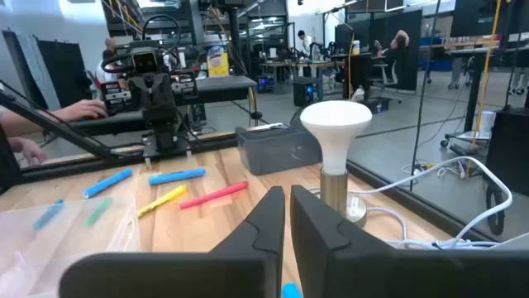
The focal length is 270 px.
Determine whether the lamp seen at (x=335, y=119) or the pink marker seen at (x=237, y=186) is closer to the gripper's fingertip.
[A] the lamp
[B] the pink marker
[A] the lamp
